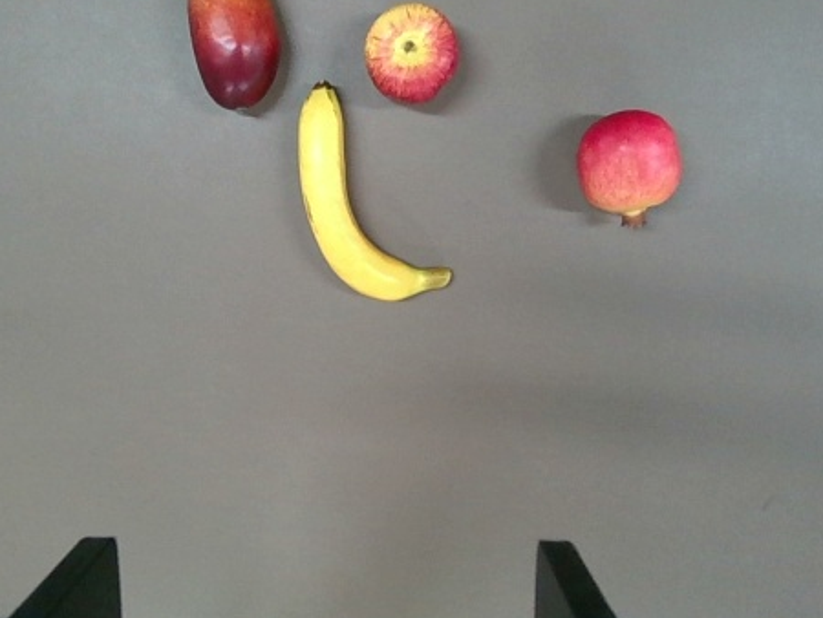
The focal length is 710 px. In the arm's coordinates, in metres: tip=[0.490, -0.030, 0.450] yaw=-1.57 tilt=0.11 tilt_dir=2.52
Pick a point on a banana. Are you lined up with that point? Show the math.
Banana: at (372, 273)
Going straight down, the gripper lands at: (391, 294)
Error right in the picture: about -0.015 m
Error up in the picture: about 0.018 m
Picture right, in the arm's axes = (cos(yaw), sin(yaw)) = (cos(-1.57), sin(-1.57)) = (0.001, -1.000)
Picture up, in the arm's axes = (-sin(yaw), cos(yaw)) = (1.000, 0.001)
Move = error right * picture right + error up * picture up = -0.015 * (0.001, -1.000) + 0.018 * (1.000, 0.001) = (0.018, 0.015) m
New position = tip + move = (0.490, -0.030) + (0.018, 0.015) = (0.508, -0.015) m
Distance to move = sqrt(0.018^2 + 0.015^2) = 0.023 m
Lined up (within 0.02 m)? 0.023 >= 0.02, so no
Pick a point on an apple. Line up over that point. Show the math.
Apple: at (412, 44)
Going straight down, the gripper lands at: (391, 294)
Error right in the picture: about 0.020 m
Error up in the picture: about 0.188 m
Picture right, in the arm's axes = (cos(yaw), sin(yaw)) = (cos(-1.57), sin(-1.57)) = (0.001, -1.000)
Picture up, in the arm's axes = (-sin(yaw), cos(yaw)) = (1.000, 0.001)
Move = error right * picture right + error up * picture up = 0.020 * (0.001, -1.000) + 0.188 * (1.000, 0.001) = (0.188, -0.020) m
New position = tip + move = (0.490, -0.030) + (0.188, -0.020) = (0.678, -0.050) m
Distance to move = sqrt(0.188^2 + (-0.020)^2) = 0.189 m
Lined up before moving (within 0.02 m)? 0.189 >= 0.02, so no
